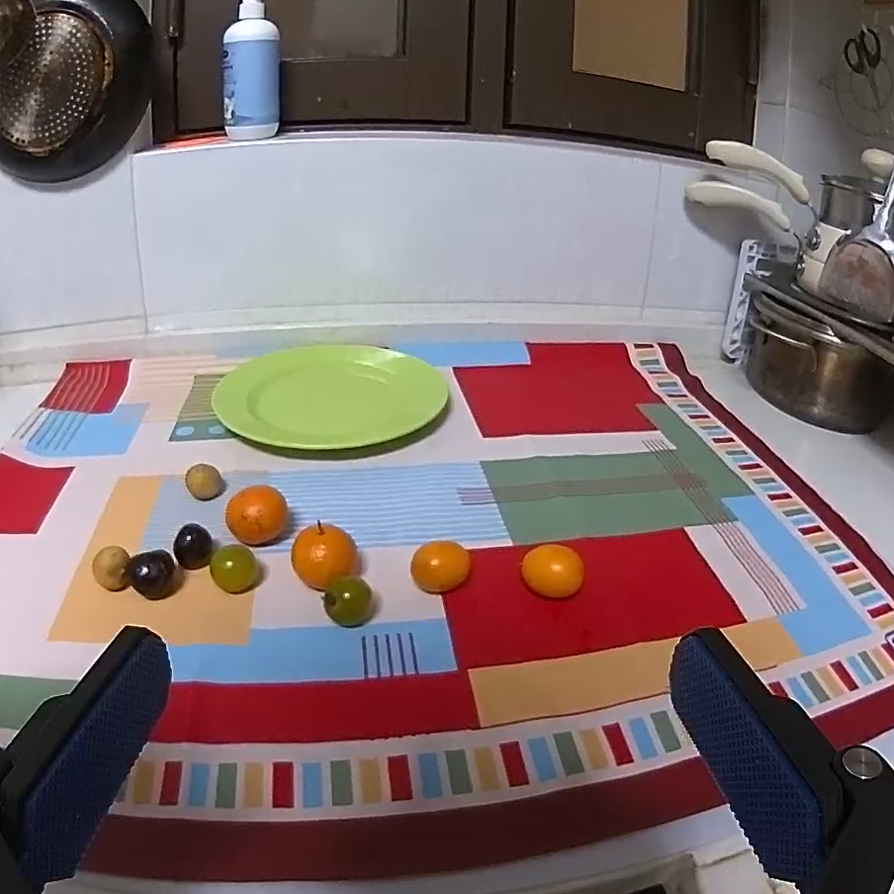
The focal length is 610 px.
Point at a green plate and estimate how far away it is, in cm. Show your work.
Pixel: (310, 397)
Opposite edges: (212, 398), (447, 398)
Size in pixels = 447 - 212 = 235 px
True size ≈ 21.7 cm
Distance from the camera = focal length × true size / size in pixels = 610 × 21.7 / 235 = 56.3 cm
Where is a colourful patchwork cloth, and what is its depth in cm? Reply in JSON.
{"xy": [491, 722], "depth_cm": 27.7}
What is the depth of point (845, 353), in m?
0.526
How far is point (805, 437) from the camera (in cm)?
55.3
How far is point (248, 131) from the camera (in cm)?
55.2
